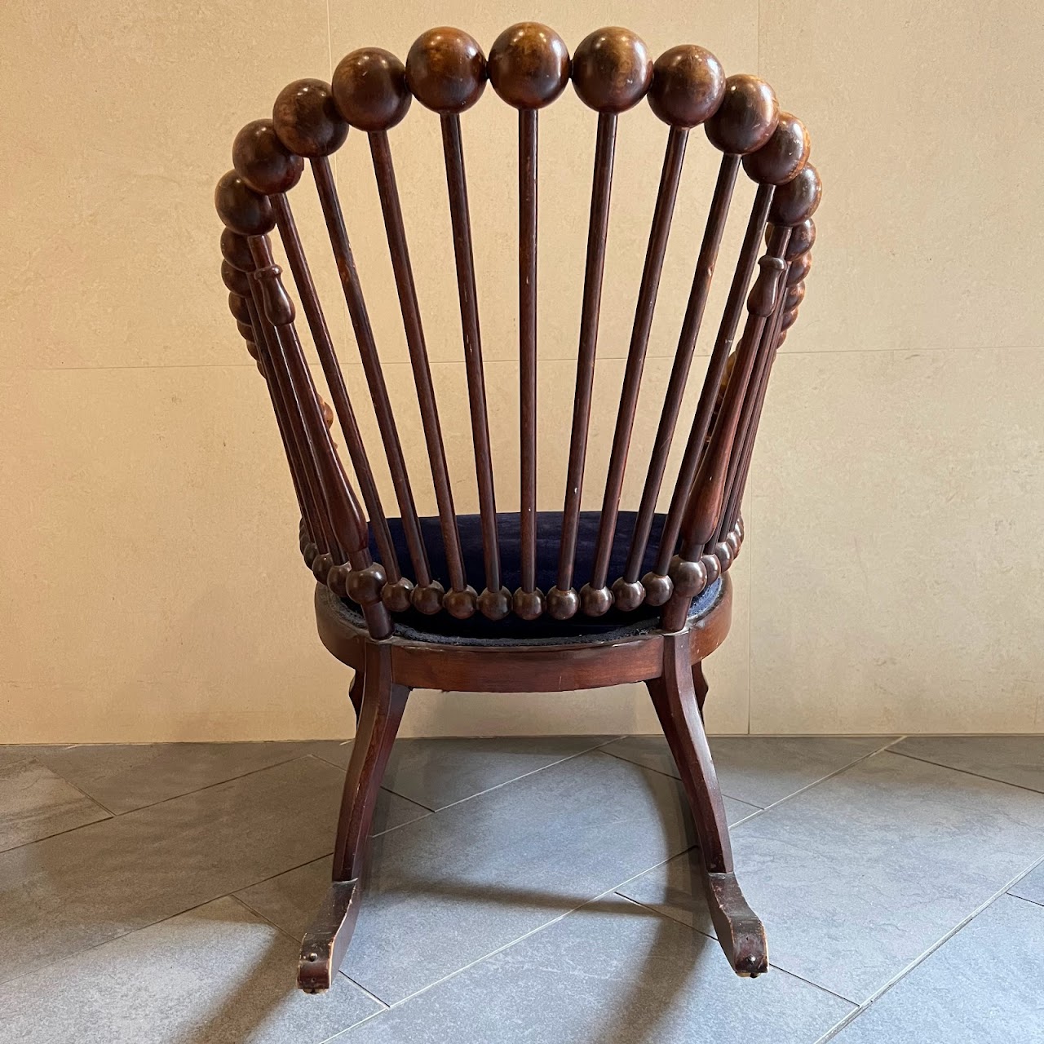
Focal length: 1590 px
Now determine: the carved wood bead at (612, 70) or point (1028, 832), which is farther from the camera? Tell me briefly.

Point (1028, 832).

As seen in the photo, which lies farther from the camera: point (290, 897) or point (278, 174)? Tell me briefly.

That's point (290, 897).

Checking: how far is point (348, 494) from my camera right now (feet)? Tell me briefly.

5.3 feet or so.

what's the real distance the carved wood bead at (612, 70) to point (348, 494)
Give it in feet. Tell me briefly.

Straight line: 1.6 feet.

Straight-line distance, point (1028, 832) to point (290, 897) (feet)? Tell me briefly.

3.1 feet or so.

